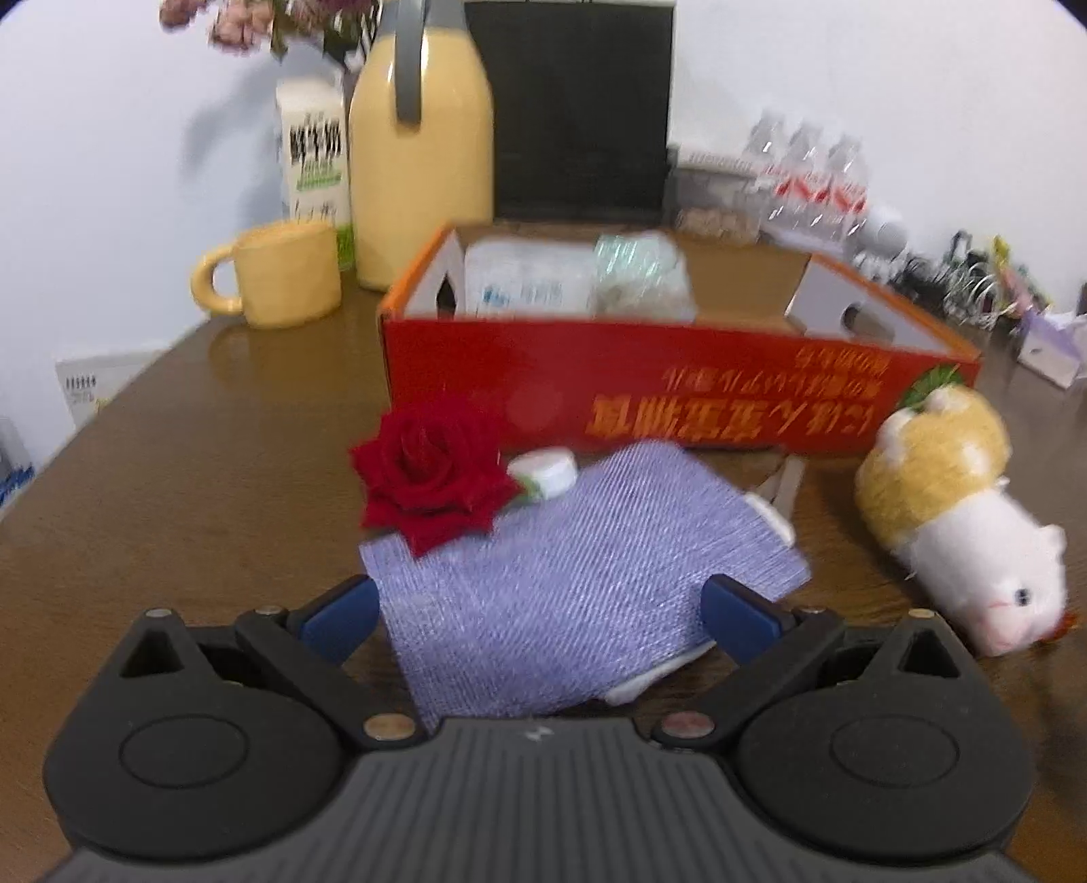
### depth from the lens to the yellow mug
13.8 inches

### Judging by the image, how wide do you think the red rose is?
1.9 inches

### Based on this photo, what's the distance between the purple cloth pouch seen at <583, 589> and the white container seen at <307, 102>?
21.5 inches

